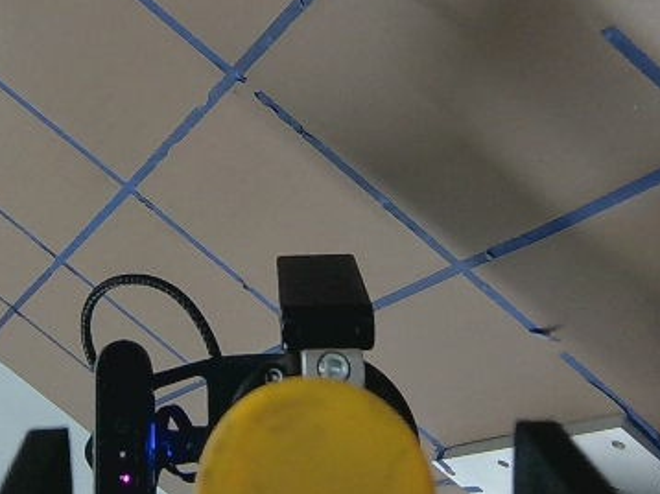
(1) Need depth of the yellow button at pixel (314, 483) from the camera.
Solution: approx. 15.1 cm
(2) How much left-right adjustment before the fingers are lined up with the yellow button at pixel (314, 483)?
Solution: 0.4 cm right
